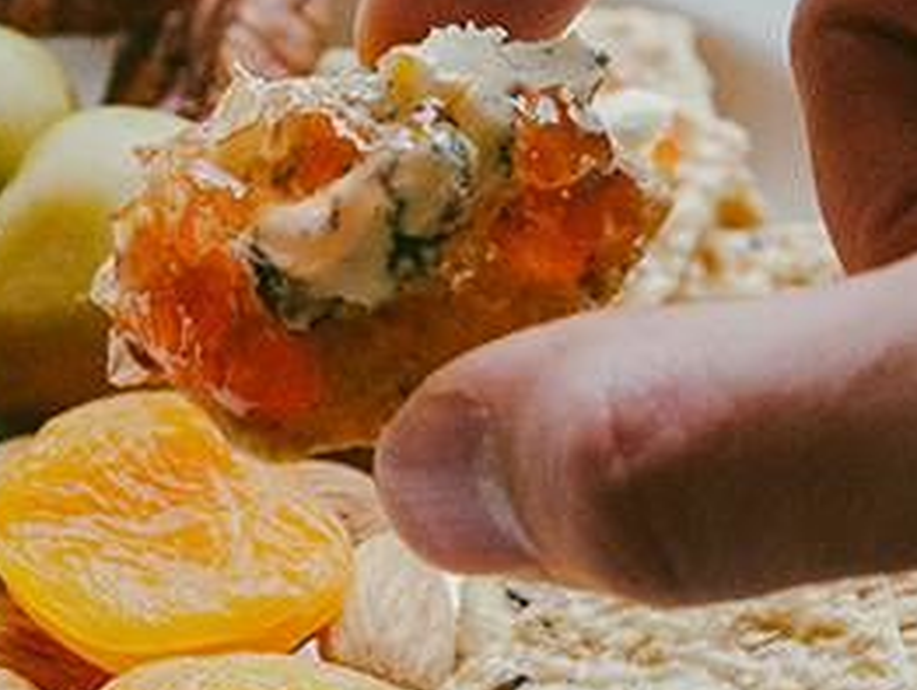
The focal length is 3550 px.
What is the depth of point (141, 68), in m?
0.402
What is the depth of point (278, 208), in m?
0.279
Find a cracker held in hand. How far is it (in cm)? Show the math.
Position in the image: (372, 236)
Edge pixels: (113, 341), (610, 138)
Size in pixels = sqrt((610 - 113)**2 + (341 - 138)**2) = 537 px
Actual size ~ 4.3 cm
Distance = focal length * actual size / size in pixels = 3550 * 4.3 / 537 = 28.4 cm
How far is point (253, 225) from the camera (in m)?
0.280
